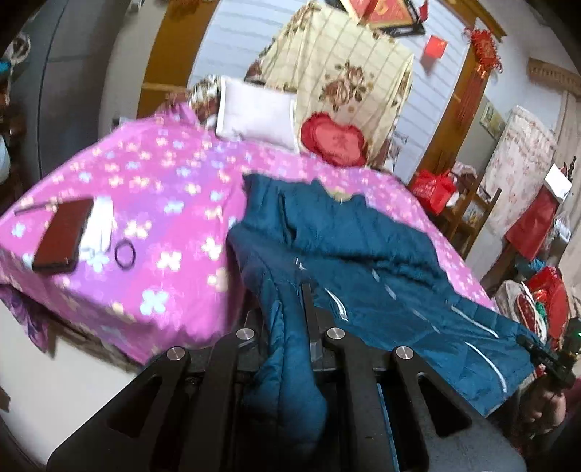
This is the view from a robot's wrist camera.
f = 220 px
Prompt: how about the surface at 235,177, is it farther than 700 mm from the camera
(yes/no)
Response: no

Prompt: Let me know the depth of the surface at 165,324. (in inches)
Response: 8.2 in

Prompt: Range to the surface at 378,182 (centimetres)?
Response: 117.1 cm

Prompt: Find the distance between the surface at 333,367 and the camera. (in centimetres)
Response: 6.8 cm

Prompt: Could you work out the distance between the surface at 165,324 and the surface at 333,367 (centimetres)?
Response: 21.7 cm

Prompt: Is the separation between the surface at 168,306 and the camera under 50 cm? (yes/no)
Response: yes

